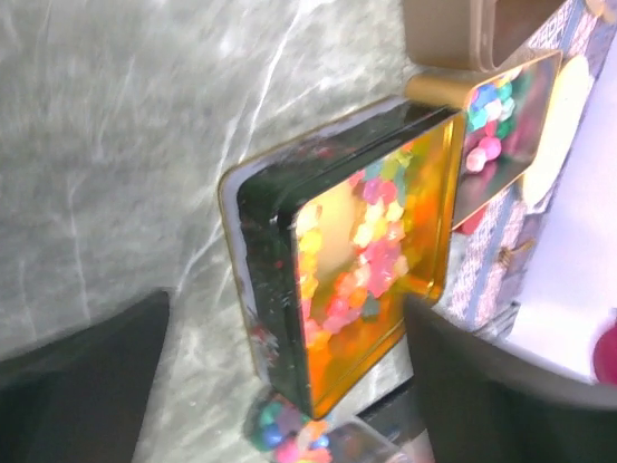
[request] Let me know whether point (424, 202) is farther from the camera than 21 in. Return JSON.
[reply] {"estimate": false}
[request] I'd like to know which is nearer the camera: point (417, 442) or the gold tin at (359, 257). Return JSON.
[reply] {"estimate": "gold tin at (359, 257)"}
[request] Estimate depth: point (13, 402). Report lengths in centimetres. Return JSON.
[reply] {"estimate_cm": 6.9}
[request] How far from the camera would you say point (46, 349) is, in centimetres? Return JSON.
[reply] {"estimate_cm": 8.9}
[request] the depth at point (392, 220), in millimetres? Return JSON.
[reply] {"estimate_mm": 358}
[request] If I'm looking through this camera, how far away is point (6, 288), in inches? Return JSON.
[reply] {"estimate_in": 6.7}
